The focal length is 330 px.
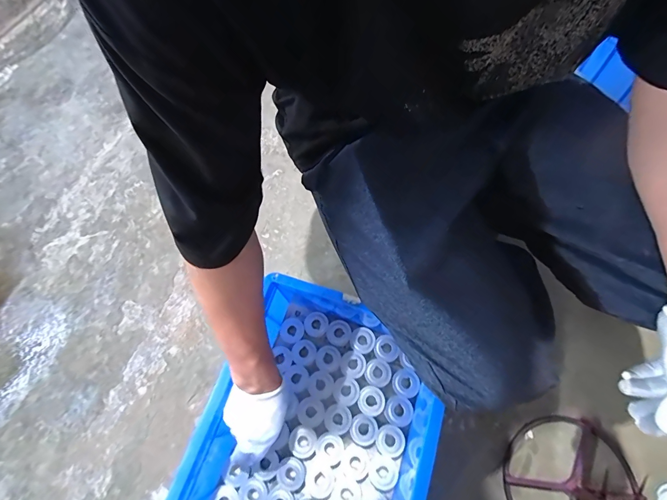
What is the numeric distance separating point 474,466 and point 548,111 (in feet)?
1.732

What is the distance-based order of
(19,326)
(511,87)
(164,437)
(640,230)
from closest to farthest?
(511,87), (640,230), (164,437), (19,326)

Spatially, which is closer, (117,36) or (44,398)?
(117,36)

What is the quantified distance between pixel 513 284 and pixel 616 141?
18.6 centimetres

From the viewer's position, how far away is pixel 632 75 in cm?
31.2

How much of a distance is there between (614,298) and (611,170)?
147 mm

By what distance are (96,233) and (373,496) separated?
76.2 centimetres

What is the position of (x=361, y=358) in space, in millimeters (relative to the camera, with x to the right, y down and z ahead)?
(50, 191, 575)

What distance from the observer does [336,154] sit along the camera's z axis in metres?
0.364

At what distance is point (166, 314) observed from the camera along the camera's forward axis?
0.655 meters

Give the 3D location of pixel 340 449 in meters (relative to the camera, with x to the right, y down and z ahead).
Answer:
(0.012, 0.321, 0.526)

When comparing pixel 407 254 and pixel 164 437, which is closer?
pixel 407 254

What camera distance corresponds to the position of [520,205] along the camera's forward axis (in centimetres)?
40.2

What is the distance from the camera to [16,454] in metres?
0.568

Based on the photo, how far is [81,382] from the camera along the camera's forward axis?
1.991ft

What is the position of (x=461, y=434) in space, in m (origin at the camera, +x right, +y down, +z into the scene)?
(0.210, 0.305, 0.537)

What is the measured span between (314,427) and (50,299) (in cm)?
60.8

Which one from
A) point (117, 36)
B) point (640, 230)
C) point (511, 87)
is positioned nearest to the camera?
point (117, 36)

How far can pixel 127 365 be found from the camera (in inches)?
24.34

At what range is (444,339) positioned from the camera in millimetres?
329

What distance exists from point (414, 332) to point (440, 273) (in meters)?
0.074

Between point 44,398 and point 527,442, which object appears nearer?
point 527,442

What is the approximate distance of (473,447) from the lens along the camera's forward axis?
533 mm
